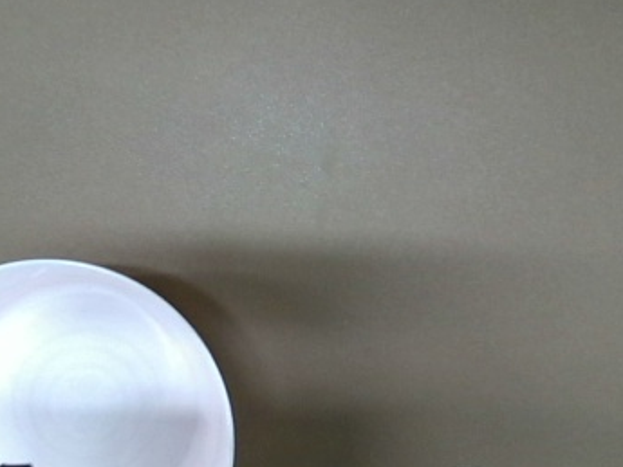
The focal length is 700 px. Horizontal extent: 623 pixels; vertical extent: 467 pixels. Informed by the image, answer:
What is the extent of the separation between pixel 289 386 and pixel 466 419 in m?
0.070

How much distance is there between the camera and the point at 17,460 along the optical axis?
0.268 meters

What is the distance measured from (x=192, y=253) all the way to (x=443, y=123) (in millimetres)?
109

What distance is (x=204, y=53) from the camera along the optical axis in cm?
26.6

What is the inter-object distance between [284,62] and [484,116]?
0.080 m

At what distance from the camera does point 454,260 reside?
0.897ft

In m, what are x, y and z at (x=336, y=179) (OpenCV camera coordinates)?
(0.009, -0.021, 0.270)

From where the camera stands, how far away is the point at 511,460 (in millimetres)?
277

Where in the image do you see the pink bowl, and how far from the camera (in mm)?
[49,439], 268 mm

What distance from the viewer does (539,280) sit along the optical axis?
27.5cm

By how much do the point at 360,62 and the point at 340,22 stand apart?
0.056ft

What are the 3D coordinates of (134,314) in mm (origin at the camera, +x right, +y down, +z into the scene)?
(-68, 31, 265)

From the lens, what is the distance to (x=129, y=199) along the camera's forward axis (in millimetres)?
266

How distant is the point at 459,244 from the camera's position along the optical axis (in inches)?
10.75

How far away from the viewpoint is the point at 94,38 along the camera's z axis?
10.36 inches
